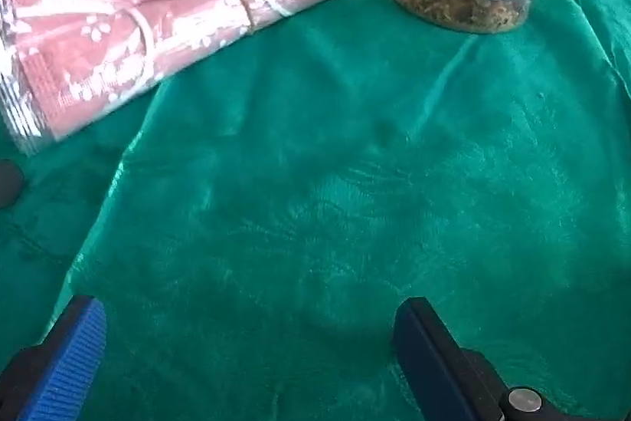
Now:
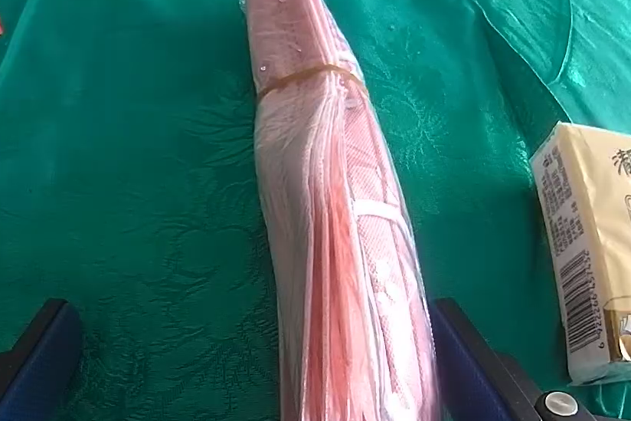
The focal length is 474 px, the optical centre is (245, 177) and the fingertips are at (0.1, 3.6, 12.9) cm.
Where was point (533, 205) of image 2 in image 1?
out of view
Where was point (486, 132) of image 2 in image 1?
[618, 210]
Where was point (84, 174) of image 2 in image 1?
[246, 203]
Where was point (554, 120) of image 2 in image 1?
out of view
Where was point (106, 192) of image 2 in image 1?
[265, 224]
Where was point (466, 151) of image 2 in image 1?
[599, 228]
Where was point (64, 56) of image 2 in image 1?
[225, 84]
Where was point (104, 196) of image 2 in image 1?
[263, 228]
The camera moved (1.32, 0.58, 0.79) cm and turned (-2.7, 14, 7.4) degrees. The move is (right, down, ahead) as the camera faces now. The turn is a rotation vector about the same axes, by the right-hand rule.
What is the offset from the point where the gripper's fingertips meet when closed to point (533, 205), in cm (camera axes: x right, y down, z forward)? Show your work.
In image 1: out of view, so can't triangulate
Depth ~ 13.6 cm
Right of the camera ~ 9.5 cm
Down from the camera ~ 0.9 cm
From the fingertips = (right, down, depth) - fingertips = (9.5, 0.9, 13.6) - (0.1, 3.6, 12.9) = (9.4, -2.7, 0.7) cm
Between the fingers? no
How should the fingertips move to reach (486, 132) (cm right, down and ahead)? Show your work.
In image 1: (618, 210)
Lens distortion: too large to triangulate
Depth ~ 15.6 cm
Right of the camera ~ 8.8 cm
Down from the camera ~ -1.7 cm
From the fingertips = (right, down, depth) - fingertips = (8.8, -1.7, 15.6) - (0.1, 3.6, 12.9) = (8.7, -5.3, 2.7) cm
Between the fingers? no
